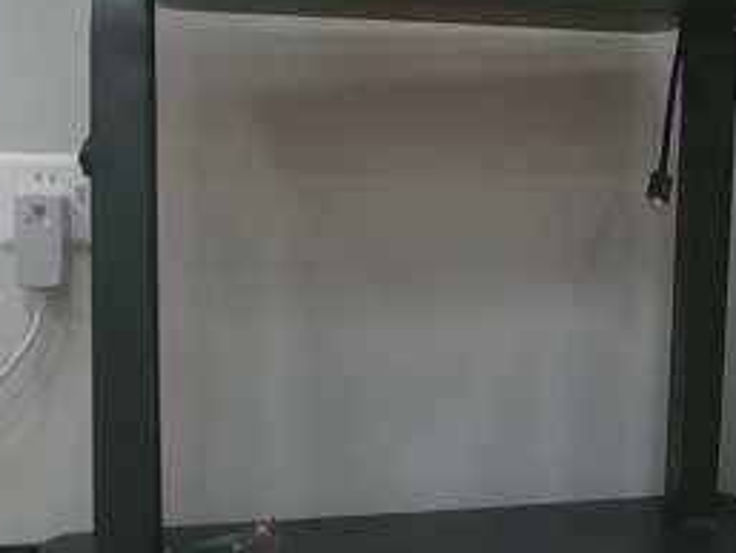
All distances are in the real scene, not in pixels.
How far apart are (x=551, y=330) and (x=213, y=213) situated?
0.36 m

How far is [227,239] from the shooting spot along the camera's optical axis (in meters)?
1.11

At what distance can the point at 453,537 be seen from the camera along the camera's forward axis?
1.05 meters

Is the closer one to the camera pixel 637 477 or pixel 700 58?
pixel 700 58

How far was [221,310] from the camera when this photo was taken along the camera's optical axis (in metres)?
1.12

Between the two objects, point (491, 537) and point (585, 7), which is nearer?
point (585, 7)

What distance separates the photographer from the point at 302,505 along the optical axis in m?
1.15

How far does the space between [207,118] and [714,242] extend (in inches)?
19.69

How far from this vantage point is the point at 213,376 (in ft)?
3.70

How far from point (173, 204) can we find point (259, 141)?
102 mm

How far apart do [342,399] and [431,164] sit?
25.4 cm

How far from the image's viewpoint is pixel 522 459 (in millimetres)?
1175

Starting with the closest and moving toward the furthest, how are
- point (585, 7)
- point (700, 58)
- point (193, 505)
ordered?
point (585, 7), point (700, 58), point (193, 505)

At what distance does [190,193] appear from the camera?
1104 mm

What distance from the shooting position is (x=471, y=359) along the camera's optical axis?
115.5 cm

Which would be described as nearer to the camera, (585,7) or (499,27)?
(585,7)

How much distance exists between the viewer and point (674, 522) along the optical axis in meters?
1.07

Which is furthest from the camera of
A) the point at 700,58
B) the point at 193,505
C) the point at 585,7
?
the point at 193,505

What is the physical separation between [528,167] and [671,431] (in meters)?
0.30

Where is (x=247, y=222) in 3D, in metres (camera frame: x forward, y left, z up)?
(1.114, 0.114, 0.053)

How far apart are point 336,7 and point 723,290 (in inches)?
17.72

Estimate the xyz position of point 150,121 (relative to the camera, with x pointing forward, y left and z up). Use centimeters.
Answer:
(82.5, 15.3, 11.1)

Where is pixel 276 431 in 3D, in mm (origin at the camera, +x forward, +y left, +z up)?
(1141, 89, -156)
